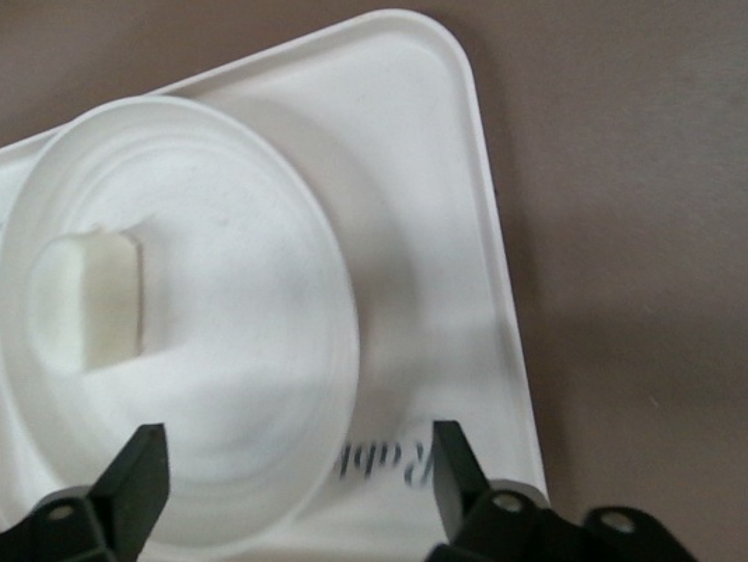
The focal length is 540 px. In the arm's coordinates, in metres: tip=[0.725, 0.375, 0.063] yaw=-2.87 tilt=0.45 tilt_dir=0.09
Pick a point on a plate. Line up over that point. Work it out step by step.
Plate: pixel (245, 365)
Spot straight below the gripper: (373, 382)
Gap right in the picture ≈ -0.061 m
Gap up in the picture ≈ 0.001 m
Picture right, in the arm's axes = (cos(yaw), sin(yaw)) = (cos(-2.87), sin(-2.87)) = (-0.963, -0.268)
Picture up, in the arm's axes = (-sin(yaw), cos(yaw)) = (0.268, -0.963)
Move = gap right × picture right + gap up × picture up = -0.061 × (-0.963, -0.268) + 0.001 × (0.268, -0.963) = (0.059, 0.015) m
New position = tip + move = (0.725, 0.375) + (0.059, 0.015) = (0.784, 0.390) m
Length of the move = √(0.059² + 0.015²) = 0.061 m
Lined up to begin with (within 0.02 m)? 0.061 ≥ 0.02, so no
